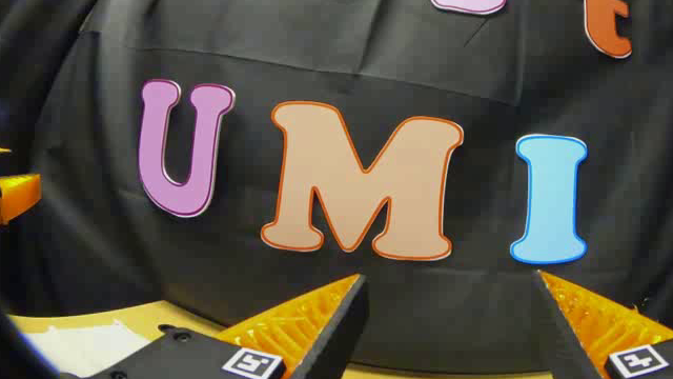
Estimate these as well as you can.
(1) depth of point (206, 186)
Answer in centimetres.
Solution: 67.2 centimetres
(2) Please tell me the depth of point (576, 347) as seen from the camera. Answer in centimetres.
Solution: 7.9 centimetres
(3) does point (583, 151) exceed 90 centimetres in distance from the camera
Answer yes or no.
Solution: No
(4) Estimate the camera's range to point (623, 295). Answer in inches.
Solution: 22.5 inches
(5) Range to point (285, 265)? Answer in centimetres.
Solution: 66.9 centimetres
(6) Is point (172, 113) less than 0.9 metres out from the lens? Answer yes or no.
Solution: Yes
